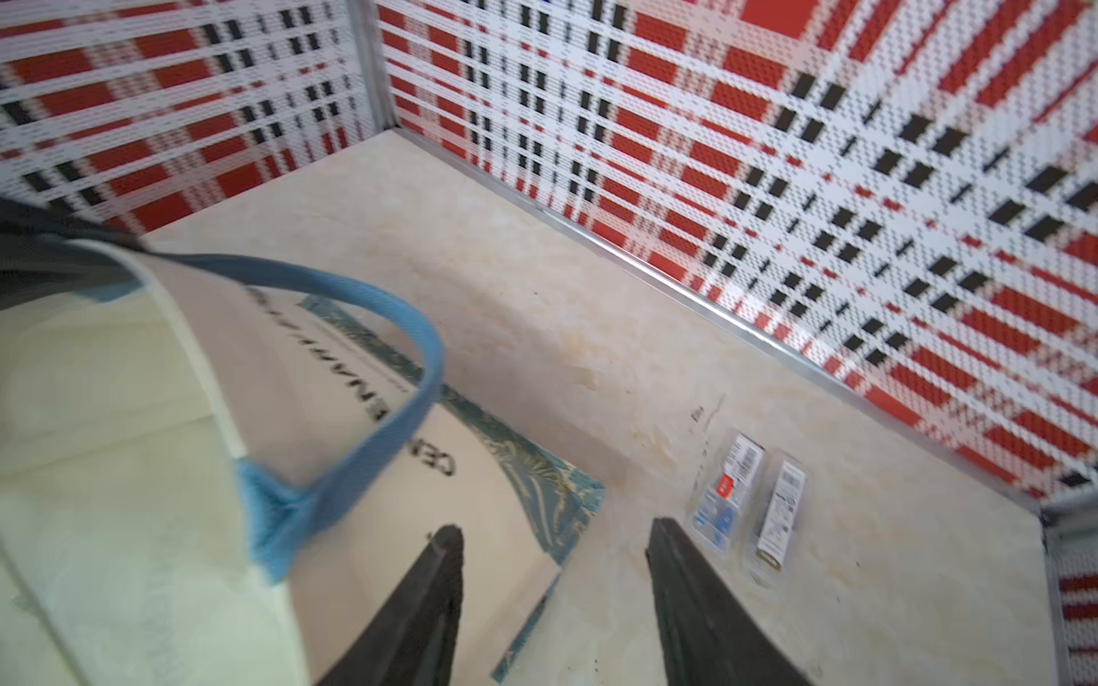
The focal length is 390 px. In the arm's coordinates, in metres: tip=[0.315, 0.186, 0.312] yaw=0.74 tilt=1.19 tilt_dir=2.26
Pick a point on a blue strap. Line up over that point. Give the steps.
Blue strap: pixel (287, 513)
Where the gripper would land: (503, 661)
Offset right in the picture ≈ -0.084 m
Offset up in the picture ≈ 0.018 m
Picture right, in the arm's axes = (cos(yaw), sin(yaw)) = (cos(0.74), sin(0.74)) = (0.738, 0.674)
Picture up, in the arm's axes = (-sin(yaw), cos(yaw)) = (-0.674, 0.738)
Move = offset right × picture right + offset up × picture up = -0.084 × (0.738, 0.674) + 0.018 × (-0.674, 0.738) = (-0.074, -0.043) m
Target = tip + move = (0.315, 0.186) + (-0.074, -0.043) = (0.241, 0.143) m
Length of the move = √((-0.074)² + (-0.043)²) = 0.086 m
Lined up before moving (within 0.02 m)? 0.086 ≥ 0.02, so no
